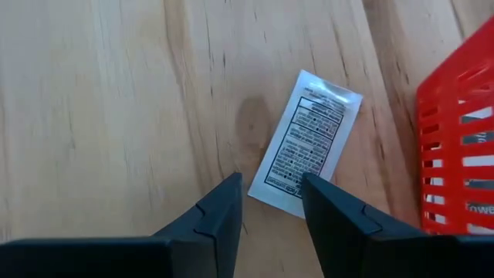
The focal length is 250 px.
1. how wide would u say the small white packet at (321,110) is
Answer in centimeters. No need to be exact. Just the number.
3
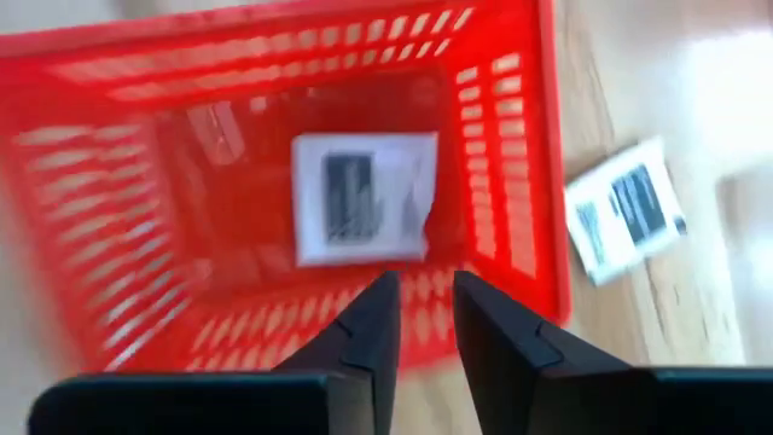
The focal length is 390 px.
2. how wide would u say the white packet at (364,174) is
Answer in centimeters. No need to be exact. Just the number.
6
